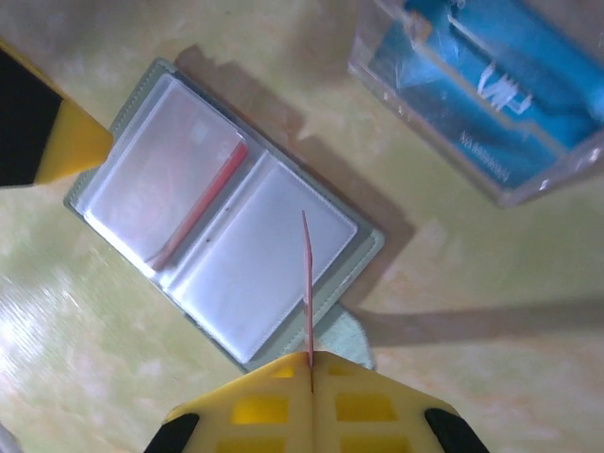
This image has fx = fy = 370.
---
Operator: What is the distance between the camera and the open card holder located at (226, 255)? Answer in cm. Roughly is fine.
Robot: 19 cm
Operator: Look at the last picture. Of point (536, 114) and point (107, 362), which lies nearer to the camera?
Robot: Point (536, 114)
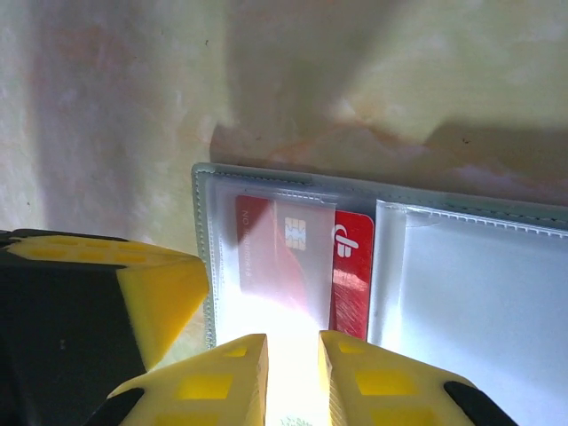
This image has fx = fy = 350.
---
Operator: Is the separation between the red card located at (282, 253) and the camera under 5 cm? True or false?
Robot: False
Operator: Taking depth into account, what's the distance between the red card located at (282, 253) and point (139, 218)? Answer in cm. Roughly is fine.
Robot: 11 cm
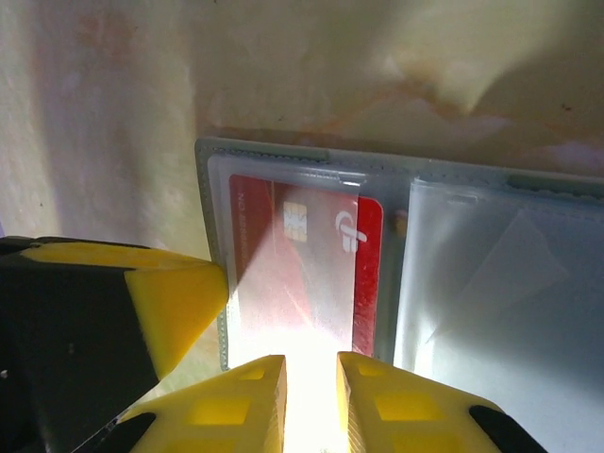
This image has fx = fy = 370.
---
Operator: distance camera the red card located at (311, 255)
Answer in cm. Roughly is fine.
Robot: 10 cm
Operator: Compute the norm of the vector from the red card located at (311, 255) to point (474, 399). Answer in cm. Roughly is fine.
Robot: 5 cm
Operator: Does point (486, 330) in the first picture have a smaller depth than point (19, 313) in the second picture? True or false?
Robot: False
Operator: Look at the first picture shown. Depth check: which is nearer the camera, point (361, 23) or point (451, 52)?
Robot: Point (451, 52)
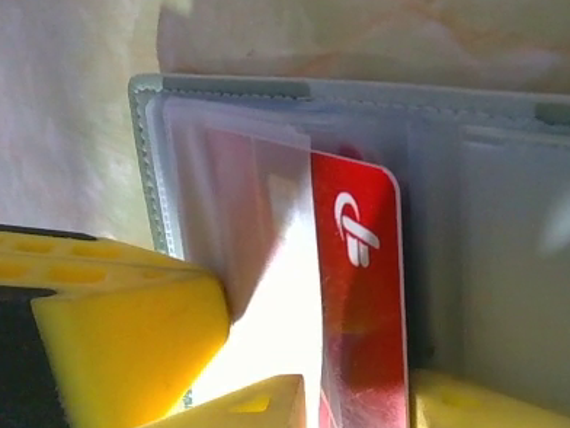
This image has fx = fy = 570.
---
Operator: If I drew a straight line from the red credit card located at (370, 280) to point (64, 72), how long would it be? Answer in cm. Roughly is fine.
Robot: 14 cm
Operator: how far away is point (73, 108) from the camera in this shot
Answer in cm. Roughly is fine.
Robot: 18 cm
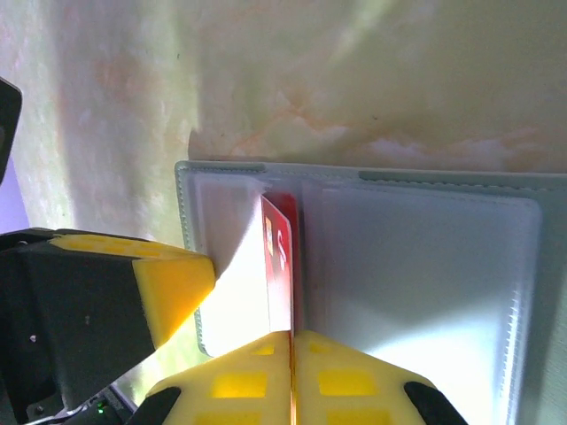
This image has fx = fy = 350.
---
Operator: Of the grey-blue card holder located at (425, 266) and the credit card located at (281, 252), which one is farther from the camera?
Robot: The credit card
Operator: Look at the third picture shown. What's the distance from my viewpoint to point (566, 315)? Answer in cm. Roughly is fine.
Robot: 7 cm
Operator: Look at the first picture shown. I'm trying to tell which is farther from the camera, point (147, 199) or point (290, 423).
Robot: Point (147, 199)
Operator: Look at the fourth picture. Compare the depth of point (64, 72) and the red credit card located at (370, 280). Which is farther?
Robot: Point (64, 72)
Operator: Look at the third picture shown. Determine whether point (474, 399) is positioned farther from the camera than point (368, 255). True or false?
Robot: False
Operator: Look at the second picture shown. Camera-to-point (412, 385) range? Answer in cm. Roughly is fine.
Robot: 6 cm
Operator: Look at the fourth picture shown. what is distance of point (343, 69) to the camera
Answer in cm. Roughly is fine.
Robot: 9 cm
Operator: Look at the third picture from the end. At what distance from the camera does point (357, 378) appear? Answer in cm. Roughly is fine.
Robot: 7 cm
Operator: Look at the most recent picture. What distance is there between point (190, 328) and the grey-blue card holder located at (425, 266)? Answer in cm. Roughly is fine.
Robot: 16 cm
